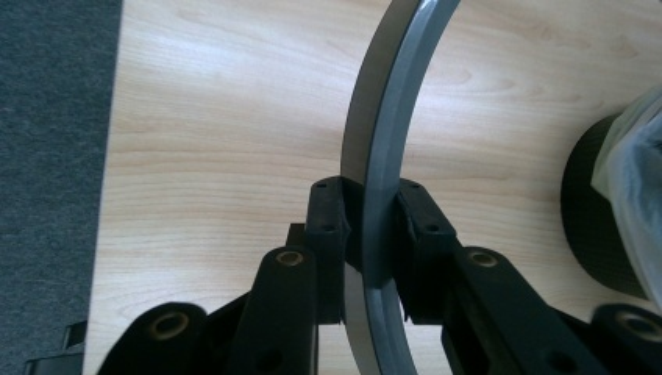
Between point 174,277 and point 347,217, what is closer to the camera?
point 347,217

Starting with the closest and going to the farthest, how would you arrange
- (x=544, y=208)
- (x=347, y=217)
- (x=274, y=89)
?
(x=347, y=217) → (x=274, y=89) → (x=544, y=208)

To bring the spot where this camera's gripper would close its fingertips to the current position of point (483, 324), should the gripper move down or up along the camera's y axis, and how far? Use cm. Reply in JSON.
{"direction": "down", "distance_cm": 1.7}

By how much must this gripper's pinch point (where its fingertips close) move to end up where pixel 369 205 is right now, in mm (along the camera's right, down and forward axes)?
(0, -2, -22)

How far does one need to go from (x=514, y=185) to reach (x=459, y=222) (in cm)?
7.2

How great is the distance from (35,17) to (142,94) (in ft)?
2.728

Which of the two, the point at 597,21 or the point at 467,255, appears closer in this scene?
the point at 467,255

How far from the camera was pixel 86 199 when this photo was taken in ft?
2.614

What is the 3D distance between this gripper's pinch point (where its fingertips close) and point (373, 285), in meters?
0.028

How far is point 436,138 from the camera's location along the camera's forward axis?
31.0cm

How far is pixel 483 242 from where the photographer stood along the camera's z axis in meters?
0.320

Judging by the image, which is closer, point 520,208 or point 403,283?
point 403,283

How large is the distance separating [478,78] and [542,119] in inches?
3.28

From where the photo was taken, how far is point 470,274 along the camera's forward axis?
2.65 inches

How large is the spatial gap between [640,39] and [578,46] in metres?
0.090

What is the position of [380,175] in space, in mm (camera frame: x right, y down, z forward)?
(13, -3, 90)

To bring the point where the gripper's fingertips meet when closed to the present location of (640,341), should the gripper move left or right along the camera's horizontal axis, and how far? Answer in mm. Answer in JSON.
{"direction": "right", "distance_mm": 39}

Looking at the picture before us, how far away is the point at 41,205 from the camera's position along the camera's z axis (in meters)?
0.775

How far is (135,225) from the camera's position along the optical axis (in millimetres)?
246

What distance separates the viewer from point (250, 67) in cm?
26.9

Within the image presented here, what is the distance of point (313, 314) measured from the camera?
0.188 feet

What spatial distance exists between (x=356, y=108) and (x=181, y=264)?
21.2 centimetres

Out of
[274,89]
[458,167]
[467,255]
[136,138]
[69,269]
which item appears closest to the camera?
[467,255]

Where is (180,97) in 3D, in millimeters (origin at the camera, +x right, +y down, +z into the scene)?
(-114, -68, 255)

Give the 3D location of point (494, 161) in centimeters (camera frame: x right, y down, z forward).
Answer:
(15.8, -2.5, 32.5)

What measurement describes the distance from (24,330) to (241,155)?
2.846 feet

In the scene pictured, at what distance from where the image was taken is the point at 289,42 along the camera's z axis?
10.92 inches
